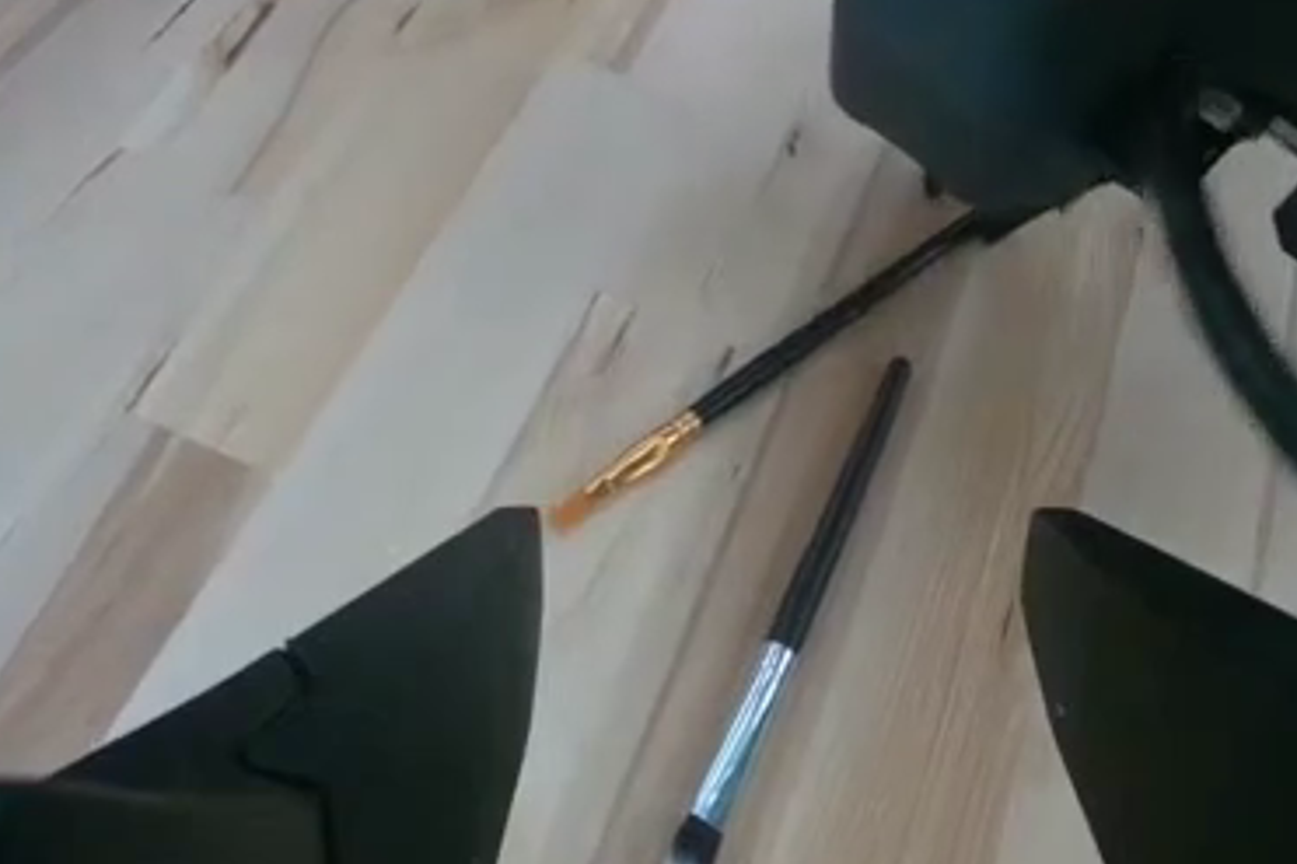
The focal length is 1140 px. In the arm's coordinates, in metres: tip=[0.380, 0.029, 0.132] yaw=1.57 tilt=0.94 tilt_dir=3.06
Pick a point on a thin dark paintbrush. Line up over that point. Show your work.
Thin dark paintbrush: pixel (746, 386)
Going straight down, the gripper lands at: (683, 841)
Offset right in the image ≈ 0.014 m
Offset up in the image ≈ 0.104 m
Image right, in the arm's axes = (cos(yaw), sin(yaw)) = (cos(1.57), sin(1.57)) = (0.001, 1.000)
Image up, in the arm's axes = (-sin(yaw), cos(yaw)) = (-1.000, 0.001)
Move = offset right × image right + offset up × image up = 0.014 × (0.001, 1.000) + 0.104 × (-1.000, 0.001) = (-0.104, 0.014) m
Target = tip + move = (0.380, 0.029) + (-0.104, 0.014) = (0.276, 0.043) m
Length of the move = √((-0.104)² + 0.014²) = 0.105 m
Lined up to begin with (within 0.02 m)? 0.105 ≥ 0.02, so no
